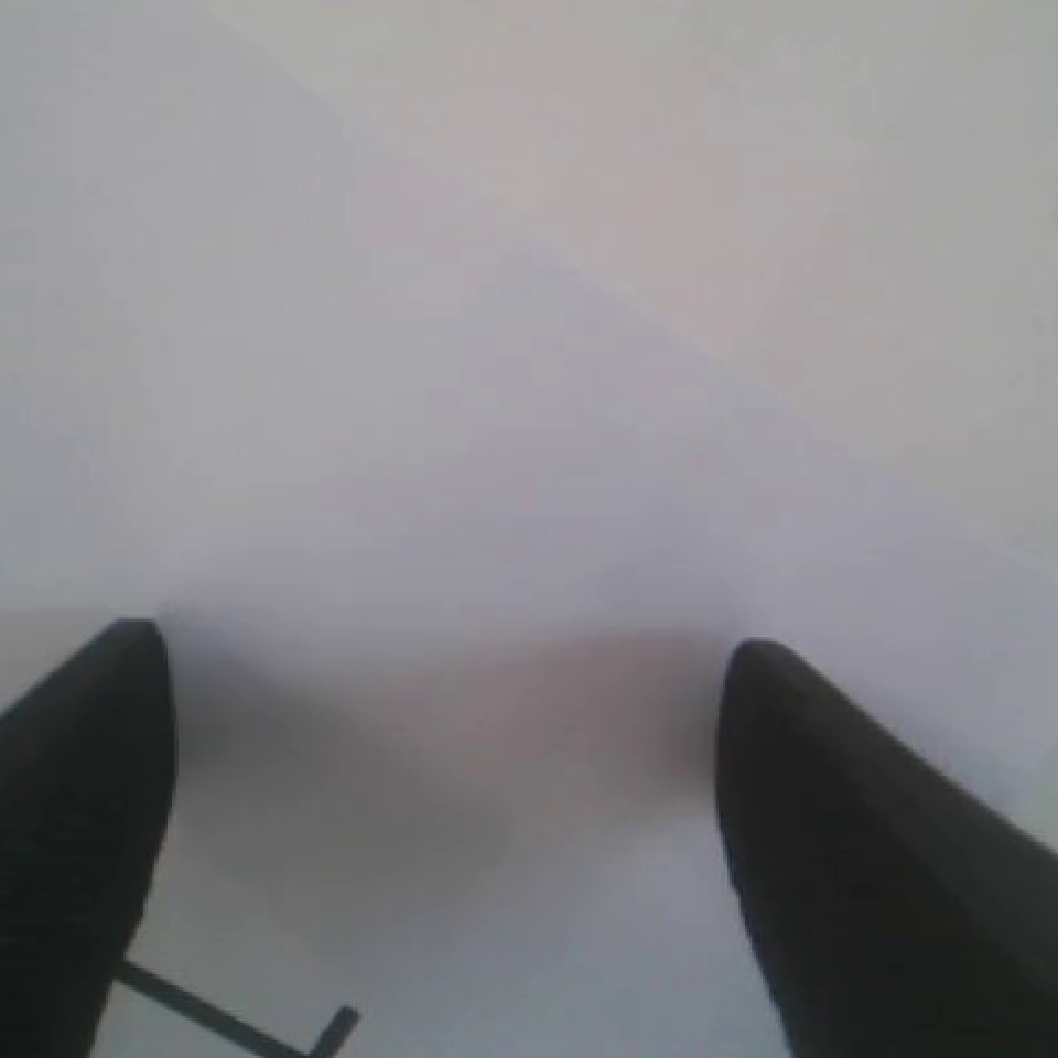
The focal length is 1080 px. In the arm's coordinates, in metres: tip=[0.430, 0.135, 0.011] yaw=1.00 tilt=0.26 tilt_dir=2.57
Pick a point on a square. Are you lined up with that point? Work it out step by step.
Square: pixel (195, 1003)
Going straight down, the gripper lands at: (452, 752)
Error right in the picture ≈ -0.030 m
Error up in the picture ≈ -0.030 m
Picture right, in the arm's axes = (cos(yaw), sin(yaw)) = (cos(1.00), sin(1.00)) = (0.540, 0.841)
Picture up, in the arm's axes = (-sin(yaw), cos(yaw)) = (-0.841, 0.540)
Move = error right × picture right + error up × picture up = -0.030 × (0.540, 0.841) + (-0.030) × (-0.841, 0.540) = (0.009, -0.041) m
Goal = tip + move = (0.430, 0.135) + (0.009, -0.041) = (0.439, 0.094) m
Distance to move = √(0.009² + (-0.041)²) = 0.042 m
Lined up (within 0.02 m)? 0.042 ≥ 0.02, so no
